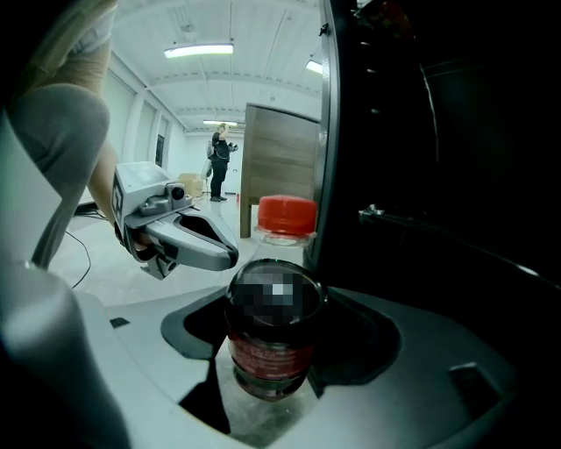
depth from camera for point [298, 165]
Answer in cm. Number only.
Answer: 73.3
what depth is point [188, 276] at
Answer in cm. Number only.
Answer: 36.8
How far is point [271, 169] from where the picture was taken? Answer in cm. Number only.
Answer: 69.8
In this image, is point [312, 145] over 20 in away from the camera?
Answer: Yes.
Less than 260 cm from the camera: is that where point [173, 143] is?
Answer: No.
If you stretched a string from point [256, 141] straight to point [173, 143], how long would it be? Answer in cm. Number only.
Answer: 510.2
